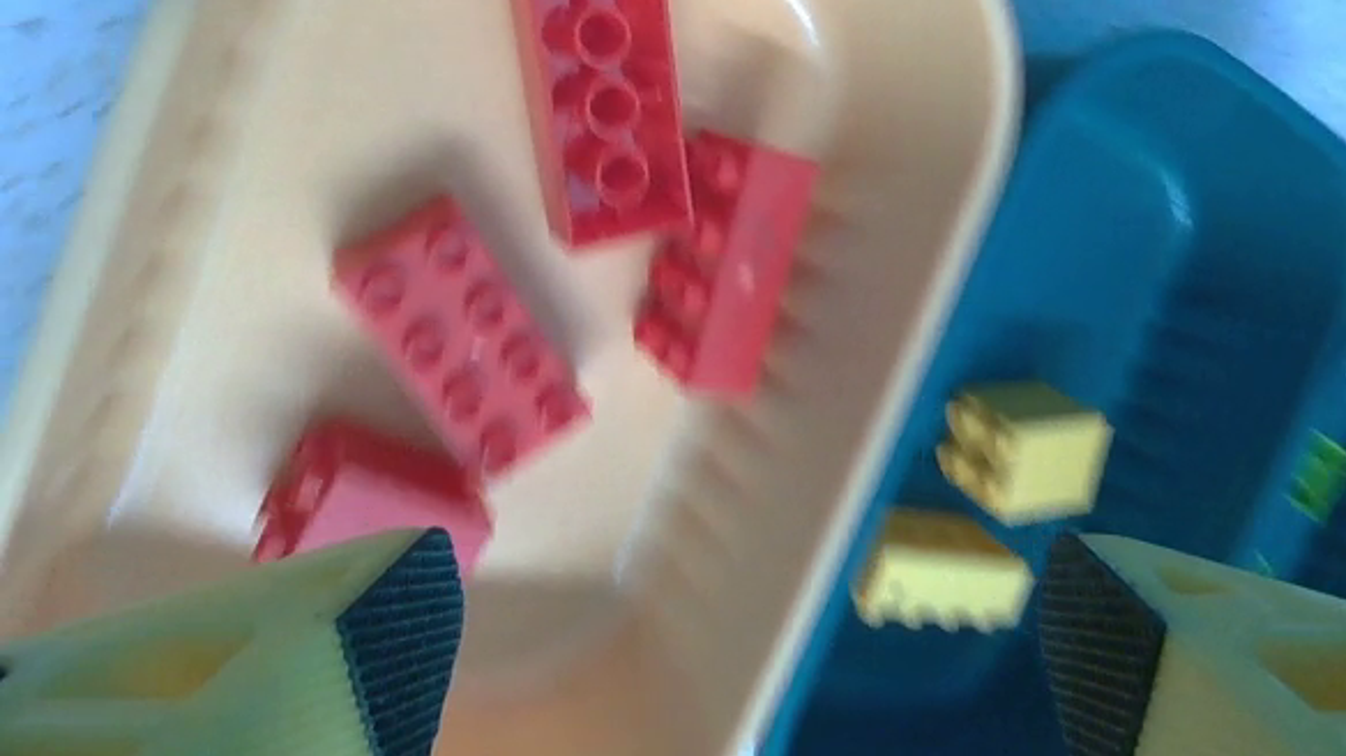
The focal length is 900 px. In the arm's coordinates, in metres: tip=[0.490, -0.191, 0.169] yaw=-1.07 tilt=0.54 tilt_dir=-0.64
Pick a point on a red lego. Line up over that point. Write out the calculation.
Red lego: at (595, 51)
Spot straight below the gripper: (479, 273)
Gap right in the picture ≈ 0.028 m
Gap up in the picture ≈ 0.049 m
Picture right, in the arm's axes = (cos(yaw), sin(yaw)) = (cos(-1.07), sin(-1.07)) = (0.480, -0.877)
Picture up, in the arm's axes = (-sin(yaw), cos(yaw)) = (0.877, 0.480)
Move = gap right × picture right + gap up × picture up = 0.028 × (0.480, -0.877) + 0.049 × (0.877, 0.480) = (0.056, -0.001) m
New position = tip + move = (0.490, -0.191) + (0.056, -0.001) = (0.546, -0.192) m
Distance to move = √(0.056² + (-0.001)²) = 0.056 m
Lined up before the move (within 0.02 m)? 0.056 ≥ 0.02, so no
